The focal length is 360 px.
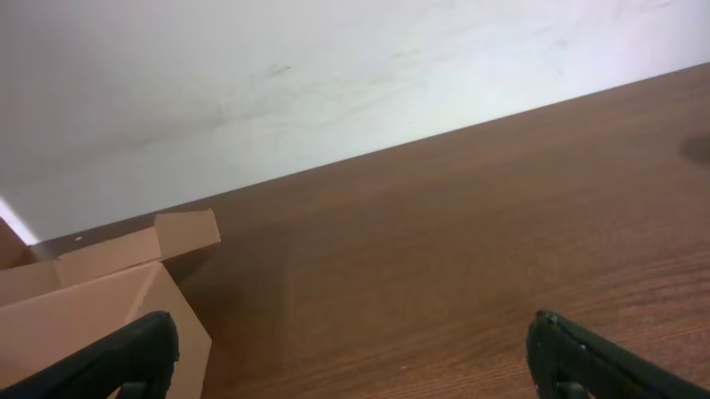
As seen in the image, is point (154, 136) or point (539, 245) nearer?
point (539, 245)

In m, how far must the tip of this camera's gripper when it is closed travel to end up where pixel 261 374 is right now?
0.242

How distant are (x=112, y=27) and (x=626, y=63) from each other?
81.1 cm

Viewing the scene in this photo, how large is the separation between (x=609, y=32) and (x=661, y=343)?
1.785 feet

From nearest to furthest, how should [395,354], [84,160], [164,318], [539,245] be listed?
[164,318] < [395,354] < [539,245] < [84,160]

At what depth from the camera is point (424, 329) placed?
0.970 ft

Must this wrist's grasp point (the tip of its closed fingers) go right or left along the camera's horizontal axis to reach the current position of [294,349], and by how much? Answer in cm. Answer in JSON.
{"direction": "left", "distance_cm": 5.3}

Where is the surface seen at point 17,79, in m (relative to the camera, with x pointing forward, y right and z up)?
(0.519, -0.494, 0.177)

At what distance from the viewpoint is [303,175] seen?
0.616m

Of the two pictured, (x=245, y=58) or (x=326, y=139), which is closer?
(x=245, y=58)

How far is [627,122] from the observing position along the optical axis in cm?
50.8

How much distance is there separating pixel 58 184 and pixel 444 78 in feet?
2.194

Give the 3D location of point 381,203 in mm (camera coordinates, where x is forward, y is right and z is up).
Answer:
(479, 32, -4)

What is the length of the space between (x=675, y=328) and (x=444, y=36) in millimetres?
470

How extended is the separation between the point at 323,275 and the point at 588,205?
29.0cm

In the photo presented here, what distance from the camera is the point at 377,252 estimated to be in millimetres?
396

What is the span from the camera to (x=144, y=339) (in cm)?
8.1

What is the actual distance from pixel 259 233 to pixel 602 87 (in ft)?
2.060

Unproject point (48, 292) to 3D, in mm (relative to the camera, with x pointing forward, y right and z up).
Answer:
(407, -352, -104)

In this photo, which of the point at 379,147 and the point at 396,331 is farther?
the point at 379,147

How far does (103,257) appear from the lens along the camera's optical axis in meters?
0.424

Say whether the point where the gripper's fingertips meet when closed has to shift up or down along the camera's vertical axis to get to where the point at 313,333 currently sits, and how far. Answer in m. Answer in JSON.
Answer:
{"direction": "down", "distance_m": 0.084}

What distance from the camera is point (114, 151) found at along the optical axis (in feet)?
1.914

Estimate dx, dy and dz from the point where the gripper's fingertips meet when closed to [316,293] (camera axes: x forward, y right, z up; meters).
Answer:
(0.268, -0.040, -0.060)

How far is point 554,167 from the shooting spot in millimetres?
453

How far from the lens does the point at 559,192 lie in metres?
0.409

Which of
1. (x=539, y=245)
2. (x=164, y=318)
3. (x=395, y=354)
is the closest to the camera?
(x=164, y=318)
